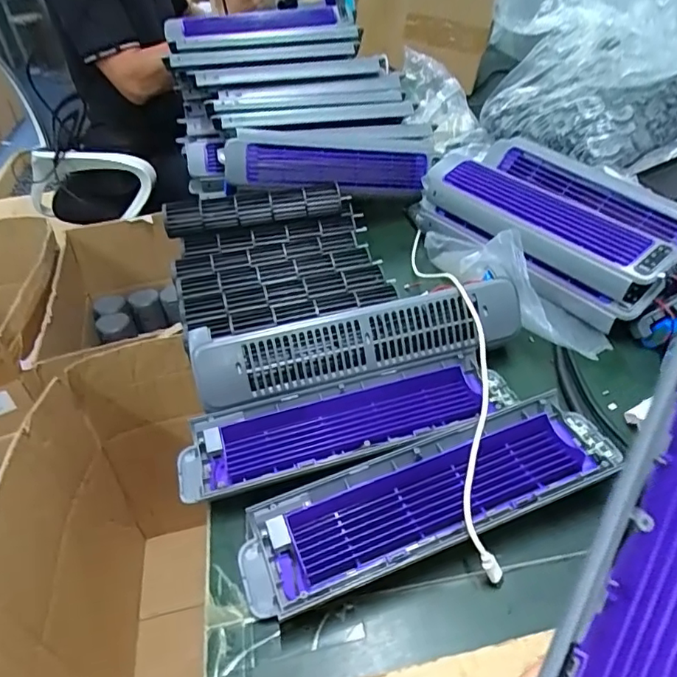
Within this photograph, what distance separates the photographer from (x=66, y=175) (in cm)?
112.9

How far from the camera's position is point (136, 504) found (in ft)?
3.447

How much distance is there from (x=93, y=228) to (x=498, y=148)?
834 mm

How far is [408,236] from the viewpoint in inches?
27.16

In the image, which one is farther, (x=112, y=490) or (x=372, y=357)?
(x=112, y=490)

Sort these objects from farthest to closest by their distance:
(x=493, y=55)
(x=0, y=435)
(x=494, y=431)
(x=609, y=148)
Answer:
1. (x=493, y=55)
2. (x=0, y=435)
3. (x=609, y=148)
4. (x=494, y=431)

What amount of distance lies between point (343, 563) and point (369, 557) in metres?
0.019

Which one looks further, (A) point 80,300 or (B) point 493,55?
(B) point 493,55

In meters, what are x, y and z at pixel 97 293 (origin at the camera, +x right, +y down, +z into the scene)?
(-0.548, -0.102, 1.203)

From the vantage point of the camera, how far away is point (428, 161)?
705 mm

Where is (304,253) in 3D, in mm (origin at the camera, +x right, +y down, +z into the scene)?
(-40, -100, 622)

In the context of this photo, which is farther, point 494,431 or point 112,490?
point 112,490

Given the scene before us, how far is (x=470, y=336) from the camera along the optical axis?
1.623 feet

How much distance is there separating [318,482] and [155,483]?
29.41 inches

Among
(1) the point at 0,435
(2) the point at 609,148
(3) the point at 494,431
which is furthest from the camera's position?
(1) the point at 0,435

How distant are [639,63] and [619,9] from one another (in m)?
0.079

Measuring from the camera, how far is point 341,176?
67.1 cm

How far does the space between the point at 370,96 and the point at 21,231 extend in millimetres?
884

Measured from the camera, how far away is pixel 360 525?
380 mm

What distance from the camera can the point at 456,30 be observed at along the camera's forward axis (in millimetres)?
1027

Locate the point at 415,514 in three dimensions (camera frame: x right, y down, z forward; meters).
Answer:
(0.056, 0.128, 0.384)

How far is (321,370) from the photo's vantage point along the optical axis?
0.472 meters

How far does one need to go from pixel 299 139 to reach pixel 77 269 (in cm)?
71.0
